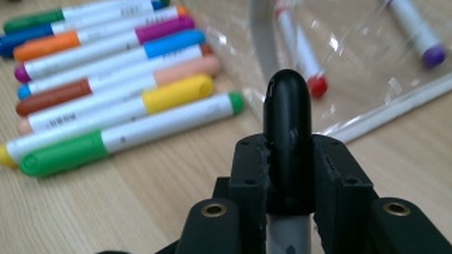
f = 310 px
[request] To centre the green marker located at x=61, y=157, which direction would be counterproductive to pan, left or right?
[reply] Right
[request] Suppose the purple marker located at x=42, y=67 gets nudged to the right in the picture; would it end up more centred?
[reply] Yes
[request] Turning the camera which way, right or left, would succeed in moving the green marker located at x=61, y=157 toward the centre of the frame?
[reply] Left
